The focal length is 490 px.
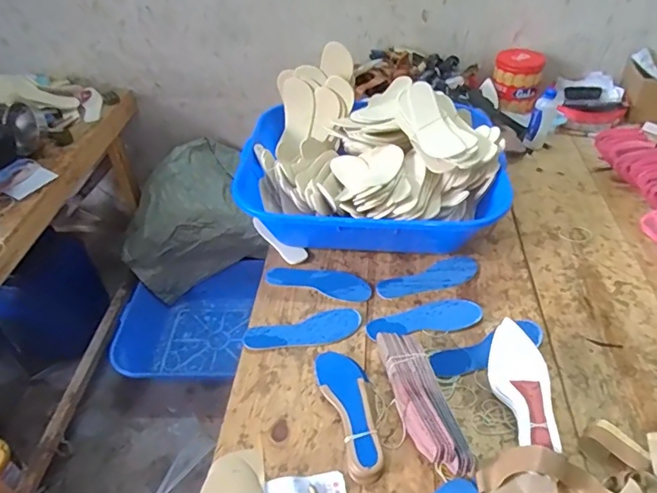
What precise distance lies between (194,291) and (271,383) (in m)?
1.191

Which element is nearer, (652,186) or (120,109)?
(652,186)

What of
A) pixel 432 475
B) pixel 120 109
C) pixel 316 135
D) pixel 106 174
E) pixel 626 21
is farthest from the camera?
pixel 106 174

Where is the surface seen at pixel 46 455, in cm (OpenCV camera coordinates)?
(-85.7, 63.5, 149.8)

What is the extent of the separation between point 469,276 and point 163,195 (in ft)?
4.197

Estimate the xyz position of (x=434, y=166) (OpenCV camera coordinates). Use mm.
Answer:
(234, -177, 1084)

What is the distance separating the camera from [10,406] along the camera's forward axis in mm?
1748

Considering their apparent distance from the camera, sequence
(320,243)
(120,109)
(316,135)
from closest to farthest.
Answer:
(320,243) → (316,135) → (120,109)

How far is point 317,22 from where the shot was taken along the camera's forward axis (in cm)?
171.1

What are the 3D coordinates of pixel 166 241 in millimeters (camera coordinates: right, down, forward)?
(-618, -19, 1885)

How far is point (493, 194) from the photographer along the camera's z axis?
1.125m

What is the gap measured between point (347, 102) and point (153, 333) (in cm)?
118.3

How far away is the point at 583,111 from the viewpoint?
5.315 feet

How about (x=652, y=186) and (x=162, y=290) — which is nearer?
(x=652, y=186)

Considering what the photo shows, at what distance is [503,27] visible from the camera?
1.641m

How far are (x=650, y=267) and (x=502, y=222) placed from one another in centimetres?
33.6

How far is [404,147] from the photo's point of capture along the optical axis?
119.7 centimetres

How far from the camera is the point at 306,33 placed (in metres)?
1.724

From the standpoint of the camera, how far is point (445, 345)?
38.46 inches

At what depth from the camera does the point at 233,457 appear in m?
0.823

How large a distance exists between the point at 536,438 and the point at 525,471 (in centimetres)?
5.4

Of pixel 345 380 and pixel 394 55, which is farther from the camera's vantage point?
pixel 394 55

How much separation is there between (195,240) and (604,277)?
1373 millimetres
